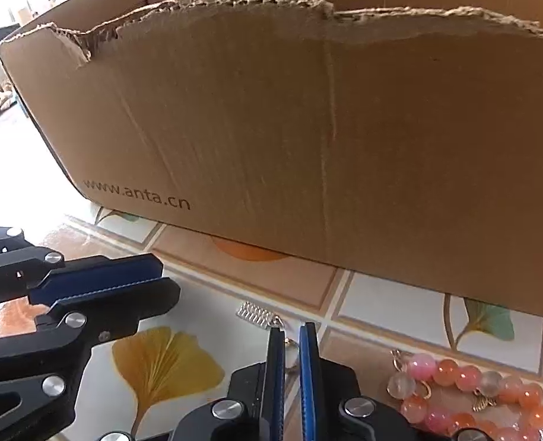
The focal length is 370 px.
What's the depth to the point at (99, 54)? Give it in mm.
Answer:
Around 107 millimetres
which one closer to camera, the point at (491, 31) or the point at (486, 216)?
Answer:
The point at (491, 31)
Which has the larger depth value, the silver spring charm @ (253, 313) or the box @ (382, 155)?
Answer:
The silver spring charm
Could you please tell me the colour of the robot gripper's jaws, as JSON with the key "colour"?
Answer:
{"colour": "black"}
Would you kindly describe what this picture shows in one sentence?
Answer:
A black gripper reaches towards a small metal spring-like item on a surface patterned with tiles and leaves, with a beaded string to the right and a torn-edged cardboard box behind.
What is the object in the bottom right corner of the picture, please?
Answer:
A string of pink and orange beads
